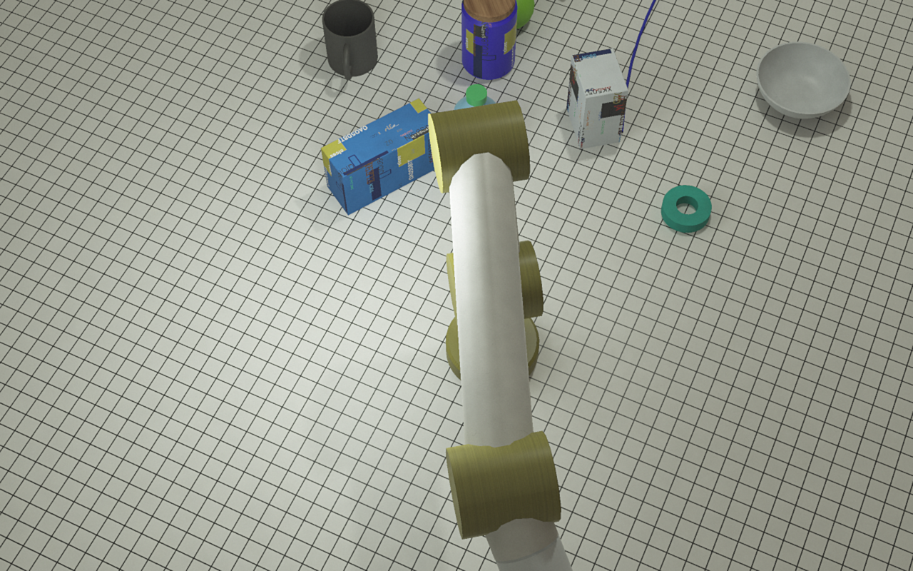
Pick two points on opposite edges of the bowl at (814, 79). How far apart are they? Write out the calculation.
Physical size ≈ 13.7 cm
Edge pixels: (757, 79), (850, 79)
Apparent size = 850 - 757 = 93 px
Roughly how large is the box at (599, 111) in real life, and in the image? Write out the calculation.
Physical size ≈ 14.3 cm
Edge pixels: (589, 52), (605, 144)
Apparent size = sqrt((605 - 589)^2 + (144 - 52)^2) = 93 px
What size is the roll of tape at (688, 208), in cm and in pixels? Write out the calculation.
Physical size ≈ 7.0 cm
Edge pixels: (662, 202), (710, 214)
Apparent size = sqrt((710 - 662)^2 + (214 - 202)^2) = 49 px
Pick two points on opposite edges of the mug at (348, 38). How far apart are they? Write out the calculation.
Physical size ≈ 7.6 cm
Edge pixels: (325, 42), (375, 35)
Apparent size = sqrt((375 - 325)^2 + (42 - 35)^2) = 50 px
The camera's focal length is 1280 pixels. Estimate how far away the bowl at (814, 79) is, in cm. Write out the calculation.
Depth = focal length * physical size / apparent size = 1280 * 13.7 / 93 = 188.6 cm
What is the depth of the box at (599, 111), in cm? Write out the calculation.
Depth = focal length * physical size / apparent size = 1280 * 14.3 / 93 = 196.8 cm
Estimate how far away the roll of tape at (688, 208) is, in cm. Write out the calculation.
Depth = focal length * physical size / apparent size = 1280 * 7.0 / 49 = 182.9 cm
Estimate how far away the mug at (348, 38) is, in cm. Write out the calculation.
Depth = focal length * physical size / apparent size = 1280 * 7.6 / 50 = 194.6 cm
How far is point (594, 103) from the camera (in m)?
1.843
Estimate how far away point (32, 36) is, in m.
2.059
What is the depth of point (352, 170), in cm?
179.9
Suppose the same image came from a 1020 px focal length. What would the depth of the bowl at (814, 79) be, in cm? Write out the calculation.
Depth = focal length * physical size / apparent size = 1020 * 13.7 / 93 = 150.3 cm
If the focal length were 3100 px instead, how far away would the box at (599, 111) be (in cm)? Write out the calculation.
Depth = focal length * physical size / apparent size = 3100 * 14.3 / 93 = 476.7 cm
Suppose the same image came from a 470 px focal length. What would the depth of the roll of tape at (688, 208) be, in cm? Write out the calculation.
Depth = focal length * physical size / apparent size = 470 * 7.0 / 49 = 67.1 cm
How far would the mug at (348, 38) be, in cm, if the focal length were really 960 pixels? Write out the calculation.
Depth = focal length * physical size / apparent size = 960 * 7.6 / 50 = 145.9 cm
